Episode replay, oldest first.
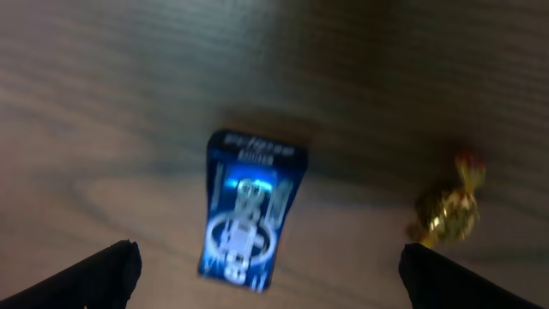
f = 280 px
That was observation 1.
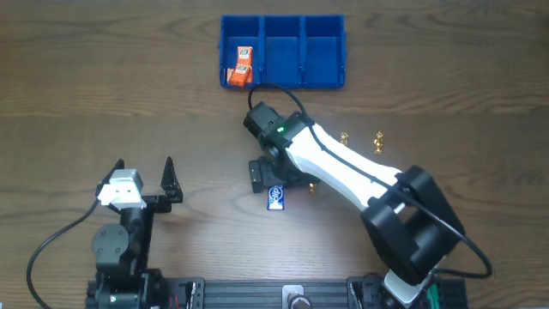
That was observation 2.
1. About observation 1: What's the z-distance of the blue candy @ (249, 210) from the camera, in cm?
~11.4 centimetres
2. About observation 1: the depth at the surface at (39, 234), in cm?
~16.8 centimetres
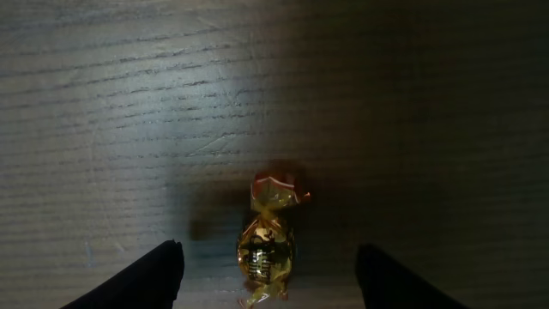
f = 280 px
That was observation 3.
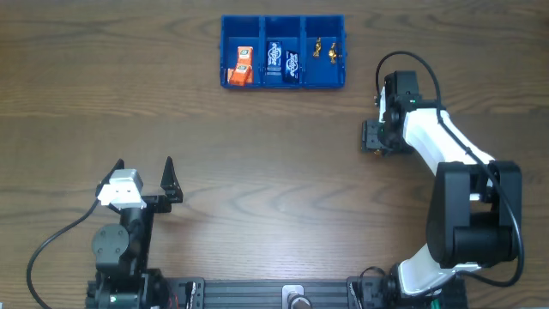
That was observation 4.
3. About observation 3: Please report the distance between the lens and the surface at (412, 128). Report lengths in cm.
~9.9 centimetres
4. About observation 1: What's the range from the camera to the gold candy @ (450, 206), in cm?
~11.7 centimetres
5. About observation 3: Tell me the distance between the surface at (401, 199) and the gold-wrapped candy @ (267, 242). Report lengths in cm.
~5.3 centimetres
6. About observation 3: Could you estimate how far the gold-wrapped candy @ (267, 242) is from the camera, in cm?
~9.5 centimetres
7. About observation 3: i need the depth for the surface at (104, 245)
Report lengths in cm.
~10.9 centimetres
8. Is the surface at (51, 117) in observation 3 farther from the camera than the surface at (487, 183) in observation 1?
no
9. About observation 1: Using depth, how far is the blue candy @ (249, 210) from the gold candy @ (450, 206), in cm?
~8.4 centimetres
